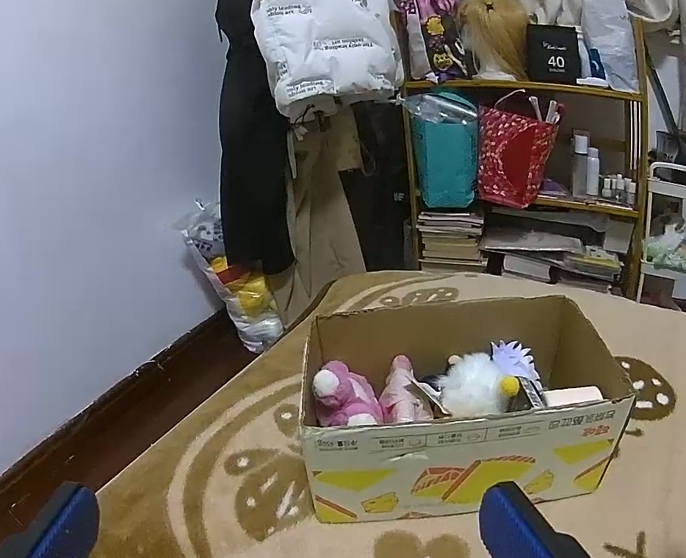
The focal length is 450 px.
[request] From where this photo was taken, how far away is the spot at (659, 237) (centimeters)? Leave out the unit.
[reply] 106.4
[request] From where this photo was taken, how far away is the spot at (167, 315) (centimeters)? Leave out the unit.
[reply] 128.8
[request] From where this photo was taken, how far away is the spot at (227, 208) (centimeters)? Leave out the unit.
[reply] 121.4
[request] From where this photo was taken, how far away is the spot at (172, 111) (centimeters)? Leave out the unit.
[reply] 121.3
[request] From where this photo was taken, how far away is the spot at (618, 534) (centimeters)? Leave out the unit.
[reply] 27.3
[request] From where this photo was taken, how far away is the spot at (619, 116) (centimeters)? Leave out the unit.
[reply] 118.3
